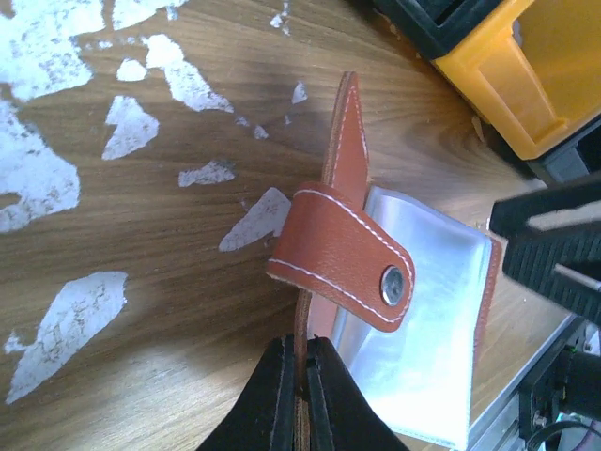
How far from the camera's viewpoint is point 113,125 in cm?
9.8

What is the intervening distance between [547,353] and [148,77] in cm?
43.2

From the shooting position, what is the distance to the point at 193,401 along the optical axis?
118mm

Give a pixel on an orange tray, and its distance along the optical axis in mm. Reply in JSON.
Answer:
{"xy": [512, 85], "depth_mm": 178}

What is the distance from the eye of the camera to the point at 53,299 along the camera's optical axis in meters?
0.091

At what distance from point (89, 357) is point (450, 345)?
131 millimetres

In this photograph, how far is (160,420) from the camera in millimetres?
111

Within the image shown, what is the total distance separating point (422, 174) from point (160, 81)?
145 millimetres

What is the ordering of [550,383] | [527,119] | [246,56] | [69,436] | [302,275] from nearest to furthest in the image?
1. [302,275]
2. [69,436]
3. [246,56]
4. [527,119]
5. [550,383]

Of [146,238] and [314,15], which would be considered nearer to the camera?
[146,238]

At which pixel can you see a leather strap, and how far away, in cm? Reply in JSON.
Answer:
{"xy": [343, 258], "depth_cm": 7.8}

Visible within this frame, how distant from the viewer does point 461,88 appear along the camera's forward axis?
0.171m

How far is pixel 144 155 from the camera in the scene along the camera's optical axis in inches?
4.09

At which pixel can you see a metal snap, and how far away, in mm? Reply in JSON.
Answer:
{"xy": [392, 282], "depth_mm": 87}

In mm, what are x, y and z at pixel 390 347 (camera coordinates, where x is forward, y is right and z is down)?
(146, 36, 47)

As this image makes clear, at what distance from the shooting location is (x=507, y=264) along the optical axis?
129mm

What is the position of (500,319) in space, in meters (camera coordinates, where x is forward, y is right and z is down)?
(0.287, 0.158, 0.071)

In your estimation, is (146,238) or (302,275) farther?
(146,238)

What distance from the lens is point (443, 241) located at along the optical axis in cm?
15.9

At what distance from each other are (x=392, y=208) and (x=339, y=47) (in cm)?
7.1
